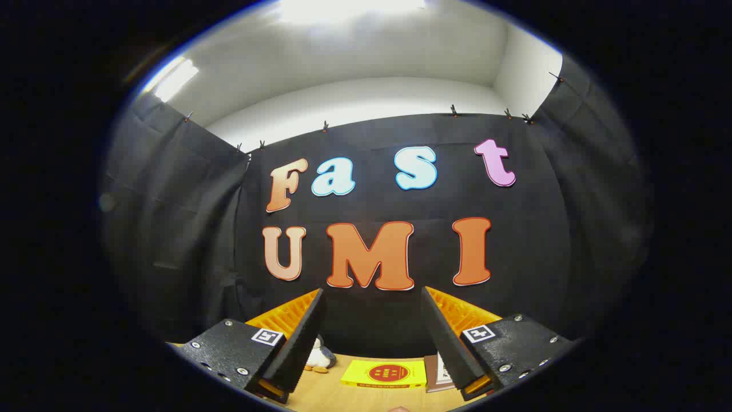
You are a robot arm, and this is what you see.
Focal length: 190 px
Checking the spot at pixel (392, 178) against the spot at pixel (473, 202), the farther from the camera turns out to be the spot at pixel (392, 178).
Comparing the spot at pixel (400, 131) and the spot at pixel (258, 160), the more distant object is the spot at pixel (258, 160).
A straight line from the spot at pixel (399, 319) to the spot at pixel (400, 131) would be 40.0 inches long.
